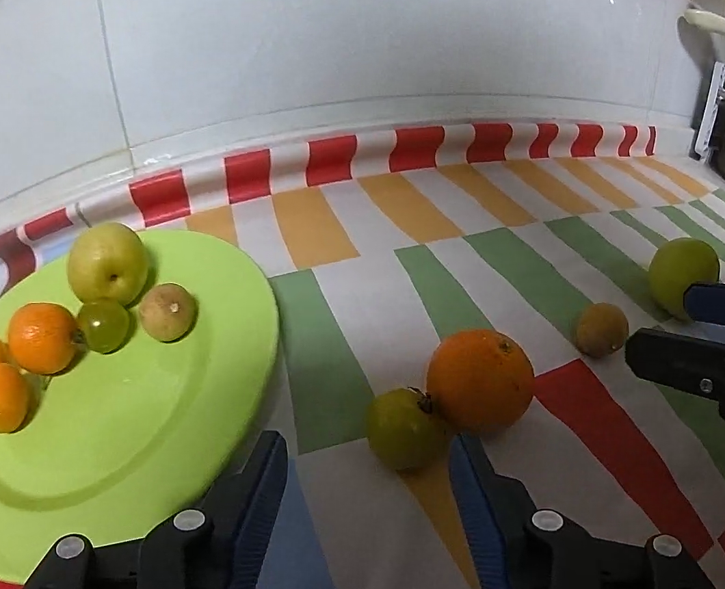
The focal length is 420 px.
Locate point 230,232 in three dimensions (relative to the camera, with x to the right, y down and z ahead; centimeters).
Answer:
(-9.0, -4.3, 27.8)

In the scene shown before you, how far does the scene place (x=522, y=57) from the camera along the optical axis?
337 mm

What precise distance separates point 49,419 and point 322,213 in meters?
0.217

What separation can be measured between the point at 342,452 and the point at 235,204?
0.737ft

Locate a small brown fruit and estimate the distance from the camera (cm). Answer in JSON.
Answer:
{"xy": [601, 330], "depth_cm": 17.2}

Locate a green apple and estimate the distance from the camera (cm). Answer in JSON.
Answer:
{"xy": [682, 276], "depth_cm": 18.4}

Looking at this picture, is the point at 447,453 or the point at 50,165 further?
the point at 50,165

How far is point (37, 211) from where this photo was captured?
0.254 metres

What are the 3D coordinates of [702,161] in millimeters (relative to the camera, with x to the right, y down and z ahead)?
(517, -221, 465)

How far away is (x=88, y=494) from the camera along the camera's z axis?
0.404ft

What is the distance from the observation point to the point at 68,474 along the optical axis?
13.2 centimetres

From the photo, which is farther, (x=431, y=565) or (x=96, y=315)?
(x=96, y=315)

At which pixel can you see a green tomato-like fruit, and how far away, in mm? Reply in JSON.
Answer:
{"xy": [405, 429], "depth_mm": 132}

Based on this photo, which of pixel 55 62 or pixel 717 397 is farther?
pixel 55 62

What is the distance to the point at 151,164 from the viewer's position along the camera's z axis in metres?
0.287

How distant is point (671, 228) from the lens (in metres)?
0.289

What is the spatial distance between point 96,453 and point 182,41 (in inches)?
10.61

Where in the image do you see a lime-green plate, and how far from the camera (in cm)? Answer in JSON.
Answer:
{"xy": [133, 416], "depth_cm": 15.6}

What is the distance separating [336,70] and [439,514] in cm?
30.9

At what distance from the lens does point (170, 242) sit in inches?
9.40

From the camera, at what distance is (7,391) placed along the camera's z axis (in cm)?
13.8
